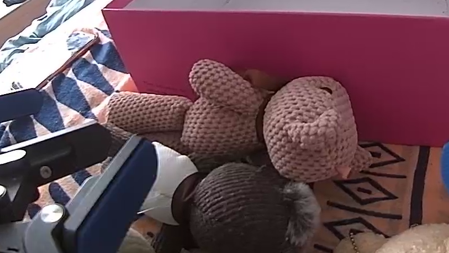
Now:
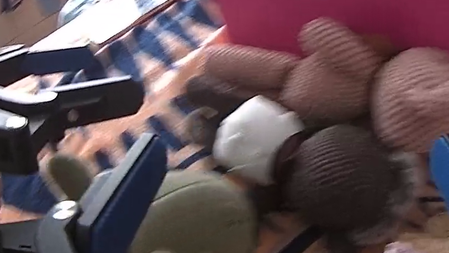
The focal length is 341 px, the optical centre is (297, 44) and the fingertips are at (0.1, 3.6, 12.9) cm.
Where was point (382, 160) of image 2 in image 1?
[275, 193]
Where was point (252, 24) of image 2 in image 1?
[152, 69]
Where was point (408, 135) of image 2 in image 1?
[297, 167]
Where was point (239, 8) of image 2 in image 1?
[138, 54]
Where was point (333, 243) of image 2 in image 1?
out of view
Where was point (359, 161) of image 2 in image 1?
[249, 198]
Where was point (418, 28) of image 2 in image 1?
[313, 55]
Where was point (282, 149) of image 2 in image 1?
[180, 190]
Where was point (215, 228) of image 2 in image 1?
out of view
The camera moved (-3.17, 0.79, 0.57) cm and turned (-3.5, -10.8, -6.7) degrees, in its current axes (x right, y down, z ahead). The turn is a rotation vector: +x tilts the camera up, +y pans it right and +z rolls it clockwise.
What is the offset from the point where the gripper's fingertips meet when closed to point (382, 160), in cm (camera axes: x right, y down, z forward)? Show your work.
Same point in image 1: (275, 193)
Lens distortion: too large to triangulate
Depth ≈ 15.8 cm
Right of the camera ≈ 4.2 cm
Down from the camera ≈ 5.8 cm
From the fingertips = (right, down, depth) - fingertips = (4.2, 5.8, 15.8) - (0.1, 3.6, 12.9) = (4.1, 2.2, 2.9) cm
Would closing now pinch that exact spot? no
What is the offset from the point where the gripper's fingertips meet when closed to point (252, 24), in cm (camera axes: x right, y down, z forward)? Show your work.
Same point in image 1: (152, 69)
Lens distortion: too large to triangulate
Depth ≈ 27.8 cm
Right of the camera = (x - centre x) * depth / focal length = (252 - 297) * 27.8 / 341 = -3.7 cm
Down from the camera = (y - centre y) * depth / focal length = (24 - 44) * 27.8 / 341 = -1.6 cm
From the fingertips = (right, down, depth) - fingertips = (-3.7, -1.6, 27.8) - (0.1, 3.6, 12.9) = (-3.8, -5.2, 14.9) cm
Would closing now pinch that exact spot? no
